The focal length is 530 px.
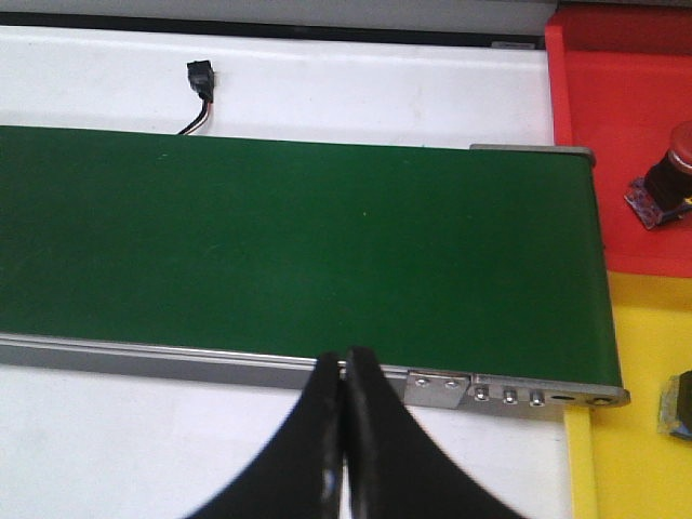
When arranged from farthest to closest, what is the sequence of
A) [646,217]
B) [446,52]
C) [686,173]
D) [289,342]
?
[446,52] → [646,217] → [686,173] → [289,342]

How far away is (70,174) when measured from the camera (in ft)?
1.168

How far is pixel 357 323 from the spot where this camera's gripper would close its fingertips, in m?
0.181

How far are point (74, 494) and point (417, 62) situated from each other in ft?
1.393

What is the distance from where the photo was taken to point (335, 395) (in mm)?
92

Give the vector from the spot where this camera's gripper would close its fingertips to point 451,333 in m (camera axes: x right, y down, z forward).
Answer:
(0.056, 0.015, 0.175)

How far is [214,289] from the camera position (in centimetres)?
31.1

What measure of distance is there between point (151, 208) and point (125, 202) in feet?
0.059

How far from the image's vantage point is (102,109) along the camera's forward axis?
1.559ft

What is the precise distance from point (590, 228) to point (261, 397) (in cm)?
23.1

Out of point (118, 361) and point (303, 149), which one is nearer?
point (118, 361)

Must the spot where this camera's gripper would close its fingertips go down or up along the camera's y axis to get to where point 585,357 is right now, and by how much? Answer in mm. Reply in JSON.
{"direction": "down", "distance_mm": 26}

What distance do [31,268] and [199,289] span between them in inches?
4.13

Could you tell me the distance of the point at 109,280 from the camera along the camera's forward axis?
12.48 inches

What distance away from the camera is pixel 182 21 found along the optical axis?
519 mm

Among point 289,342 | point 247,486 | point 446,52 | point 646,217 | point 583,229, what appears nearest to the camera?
point 247,486

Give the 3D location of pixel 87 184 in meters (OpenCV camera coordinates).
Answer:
(-0.167, -0.041, 0.351)

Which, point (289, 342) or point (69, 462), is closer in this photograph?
point (289, 342)

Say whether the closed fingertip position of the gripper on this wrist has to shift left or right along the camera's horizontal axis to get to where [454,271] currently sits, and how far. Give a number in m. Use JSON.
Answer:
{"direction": "right", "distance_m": 0.062}

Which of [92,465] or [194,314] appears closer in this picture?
[194,314]

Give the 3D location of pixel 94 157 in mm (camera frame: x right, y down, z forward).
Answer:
(-167, -60, 361)

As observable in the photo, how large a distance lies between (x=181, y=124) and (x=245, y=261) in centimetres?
20.0

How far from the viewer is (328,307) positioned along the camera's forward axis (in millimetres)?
302

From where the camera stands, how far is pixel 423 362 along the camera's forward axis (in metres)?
0.284

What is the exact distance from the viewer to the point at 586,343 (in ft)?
0.935

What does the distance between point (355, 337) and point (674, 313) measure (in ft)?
0.735

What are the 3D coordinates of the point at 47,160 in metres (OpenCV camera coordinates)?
(-0.199, -0.058, 0.362)
